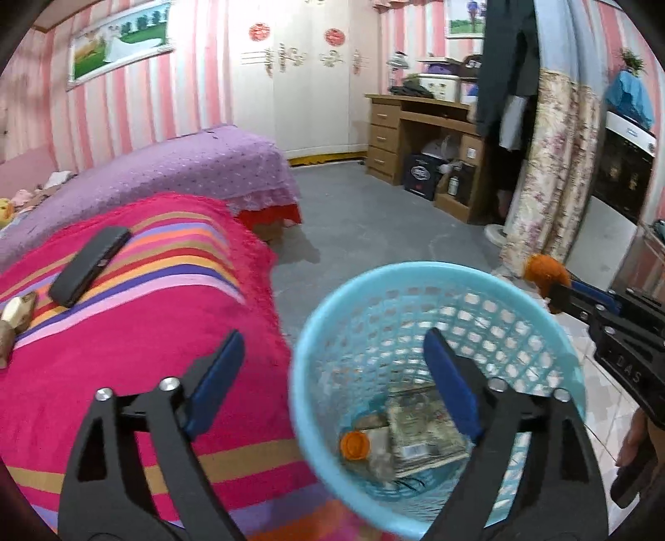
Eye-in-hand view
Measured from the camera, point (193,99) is 2003mm away.
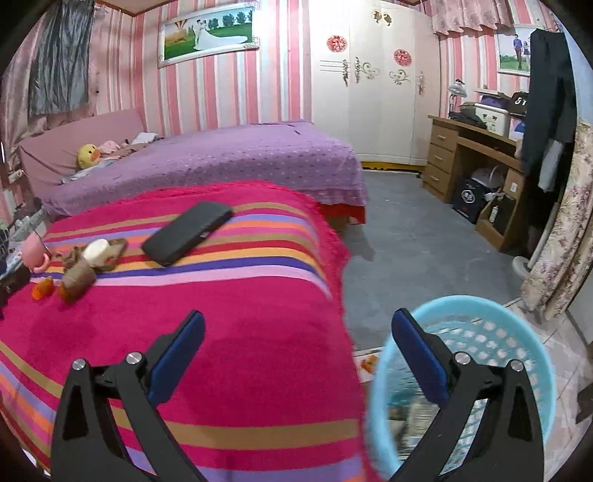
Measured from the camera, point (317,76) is 1805mm away.
